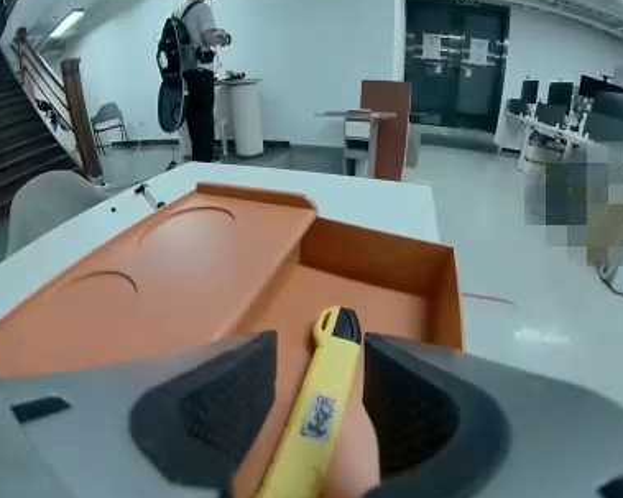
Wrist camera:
Find the distance between the surface at [115, 186] and the camera. -> 1.95 m or so.
Estimate the camera's range to the surface at [181, 96]. -> Estimated at 1.57 m.
How far is the surface at [416, 107] away from the surface at [286, 129]? -> About 2.82 m, straight-line.
